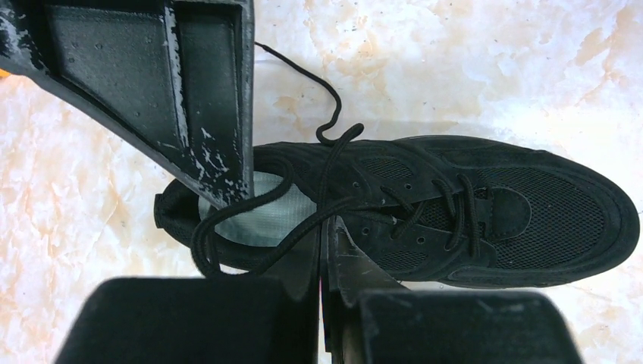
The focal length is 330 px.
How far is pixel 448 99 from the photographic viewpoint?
0.26 meters

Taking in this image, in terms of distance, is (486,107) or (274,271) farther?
(486,107)

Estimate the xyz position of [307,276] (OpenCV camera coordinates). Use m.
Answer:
(-0.005, 0.023, 0.080)

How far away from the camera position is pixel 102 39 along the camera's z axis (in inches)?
3.83

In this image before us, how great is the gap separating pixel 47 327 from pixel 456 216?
41.5 cm

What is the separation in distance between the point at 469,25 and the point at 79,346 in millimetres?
305

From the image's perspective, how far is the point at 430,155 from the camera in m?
0.19

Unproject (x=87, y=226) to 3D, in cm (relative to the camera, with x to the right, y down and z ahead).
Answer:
(-25.0, 4.6, 33.9)

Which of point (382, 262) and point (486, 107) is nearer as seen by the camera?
point (382, 262)

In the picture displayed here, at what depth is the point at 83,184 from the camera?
13.70 inches

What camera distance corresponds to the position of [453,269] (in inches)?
7.01

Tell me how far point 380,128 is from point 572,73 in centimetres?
14.5

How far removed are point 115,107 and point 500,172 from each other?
0.603 feet

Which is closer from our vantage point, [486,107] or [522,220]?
[522,220]

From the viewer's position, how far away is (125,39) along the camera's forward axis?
0.325ft

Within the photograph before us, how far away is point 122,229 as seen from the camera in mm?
326

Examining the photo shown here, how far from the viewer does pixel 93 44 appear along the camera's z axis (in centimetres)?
9.7

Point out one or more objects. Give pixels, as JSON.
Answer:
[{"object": "lace", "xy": [333, 155]}]
